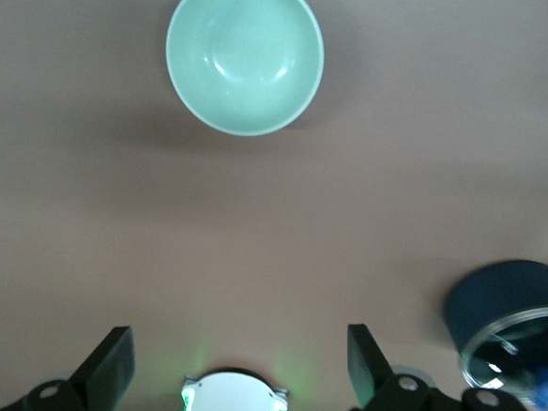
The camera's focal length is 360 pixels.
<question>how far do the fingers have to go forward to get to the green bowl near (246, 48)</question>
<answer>0.20 metres.</answer>
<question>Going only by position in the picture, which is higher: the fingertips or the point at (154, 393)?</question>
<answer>The fingertips.</answer>
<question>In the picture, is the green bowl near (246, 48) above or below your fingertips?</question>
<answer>Above.</answer>
